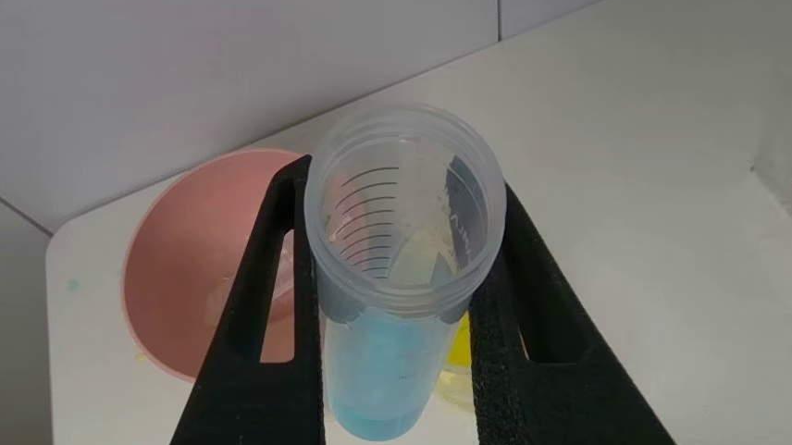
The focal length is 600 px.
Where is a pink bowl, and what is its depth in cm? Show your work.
Pixel: (197, 224)
Edge pixels: (143, 352), (237, 152)
Size in pixels = √((237 - 143)² + (352 - 152)²) = 221 px
Actual size ≈ 13.6 cm
Depth = focal length × actual size / size in pixels = 600 × 13.6 / 221 = 36.9 cm
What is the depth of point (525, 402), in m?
0.07
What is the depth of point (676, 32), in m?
0.44
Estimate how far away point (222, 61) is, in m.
0.40
